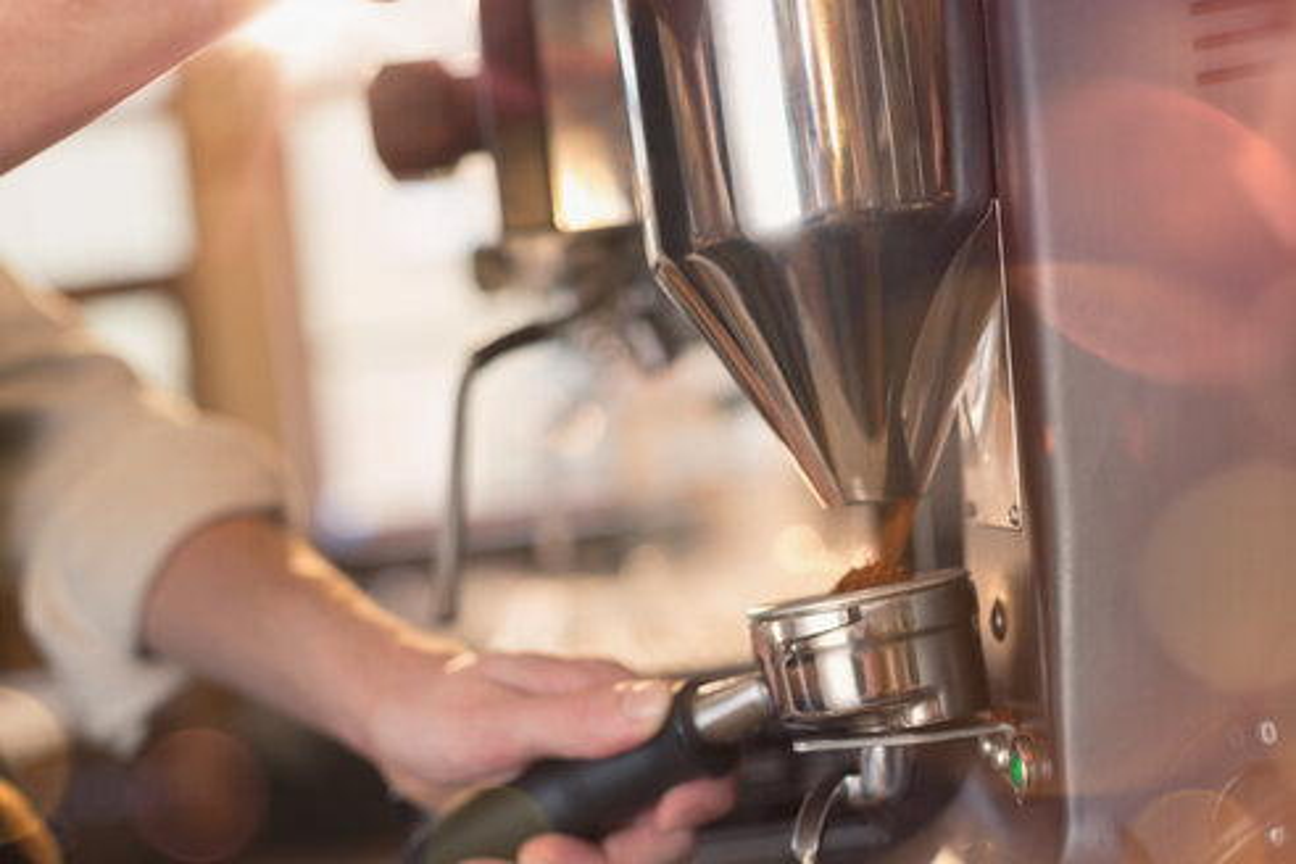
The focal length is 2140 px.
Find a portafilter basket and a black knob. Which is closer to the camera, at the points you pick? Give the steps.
Portafilter basket: at (875, 657), depth ≈ 67.3 cm
Black knob: at (422, 117), depth ≈ 88.9 cm
Depths: 67.3 < 88.9
Closer: portafilter basket
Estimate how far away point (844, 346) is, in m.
0.67
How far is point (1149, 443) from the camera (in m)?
0.67
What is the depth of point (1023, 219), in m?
0.67
